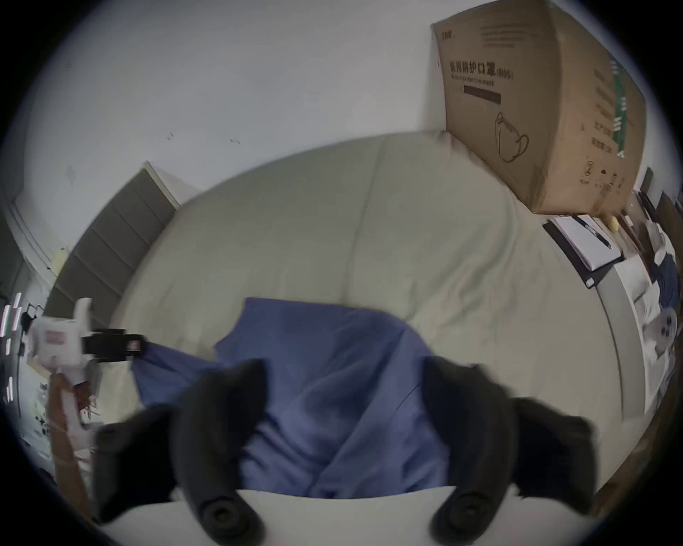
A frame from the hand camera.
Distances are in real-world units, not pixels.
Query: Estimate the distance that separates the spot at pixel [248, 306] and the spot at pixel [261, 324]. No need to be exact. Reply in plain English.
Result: A string stretched from the spot at pixel [248, 306] to the spot at pixel [261, 324] would measure 5 cm.
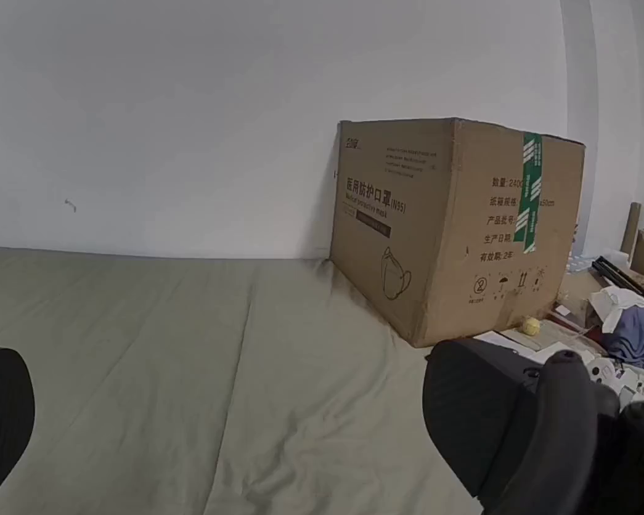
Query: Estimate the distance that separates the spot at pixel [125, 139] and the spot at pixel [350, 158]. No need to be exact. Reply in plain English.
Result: A string stretched from the spot at pixel [125, 139] to the spot at pixel [350, 158] would measure 74 cm.
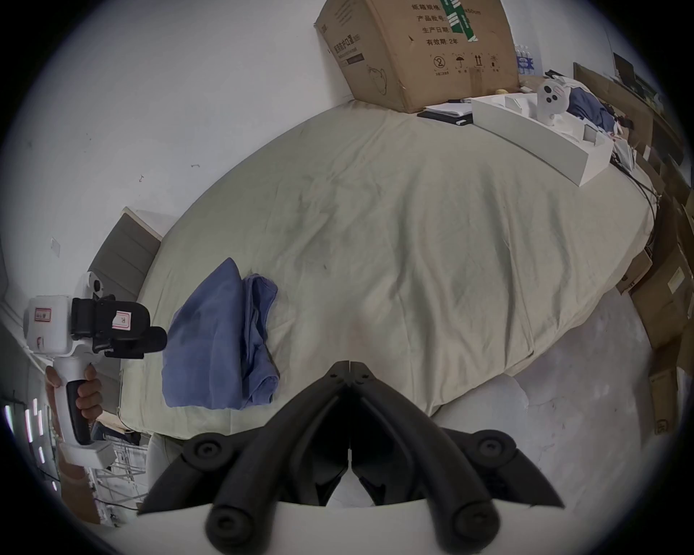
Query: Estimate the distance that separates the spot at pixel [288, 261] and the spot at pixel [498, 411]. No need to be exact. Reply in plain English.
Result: A string stretched from the spot at pixel [288, 261] to the spot at pixel [498, 411] would measure 31 cm.
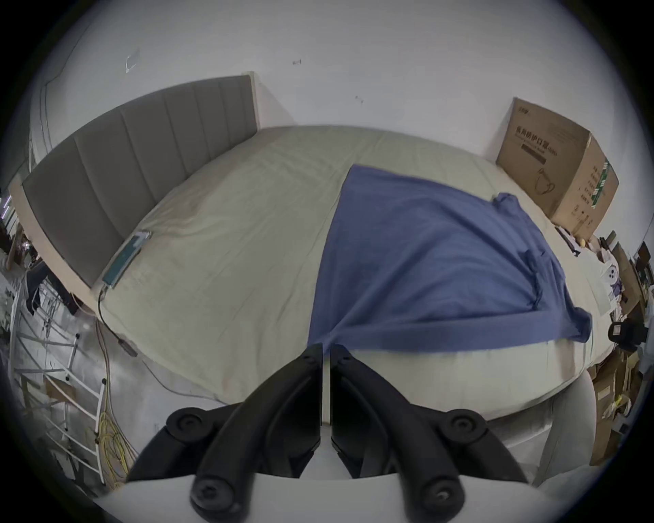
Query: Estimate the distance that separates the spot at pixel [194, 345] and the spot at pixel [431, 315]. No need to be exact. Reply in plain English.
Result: A string stretched from the spot at pixel [194, 345] to the spot at pixel [431, 315] would measure 31 cm.
